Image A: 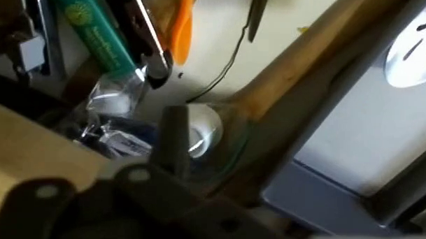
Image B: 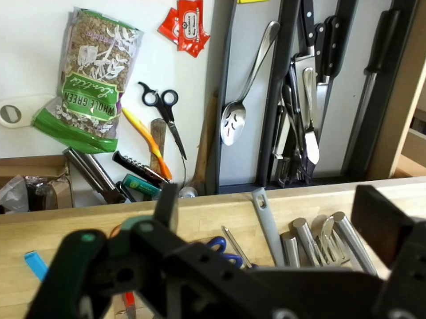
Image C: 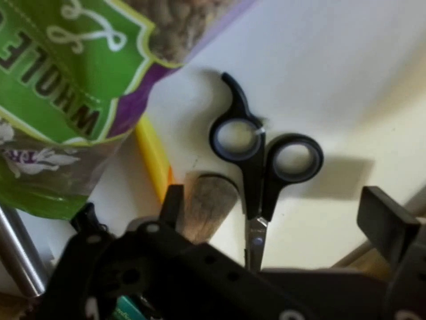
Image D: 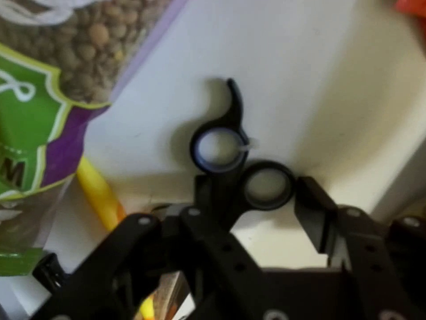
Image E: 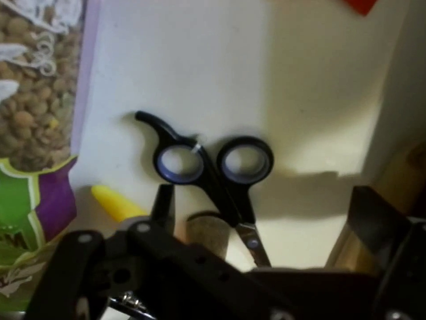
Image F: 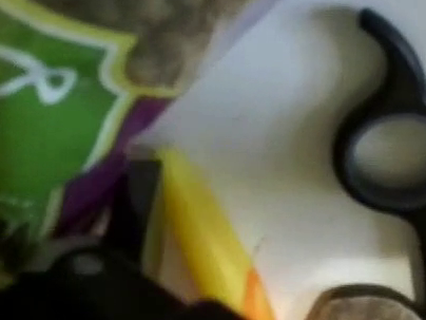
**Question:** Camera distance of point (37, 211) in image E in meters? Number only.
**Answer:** 0.136

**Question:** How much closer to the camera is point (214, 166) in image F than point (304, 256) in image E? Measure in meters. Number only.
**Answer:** 0.039

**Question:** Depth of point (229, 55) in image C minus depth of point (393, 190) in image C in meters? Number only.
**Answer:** -0.030

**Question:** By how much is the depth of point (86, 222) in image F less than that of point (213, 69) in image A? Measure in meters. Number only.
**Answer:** 0.201

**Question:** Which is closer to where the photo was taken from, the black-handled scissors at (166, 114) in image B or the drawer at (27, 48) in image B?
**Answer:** drawer

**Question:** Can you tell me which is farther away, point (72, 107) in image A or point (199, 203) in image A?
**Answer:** point (72, 107) in image A

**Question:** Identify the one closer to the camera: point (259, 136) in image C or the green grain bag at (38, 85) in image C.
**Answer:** green grain bag at (38, 85) in image C

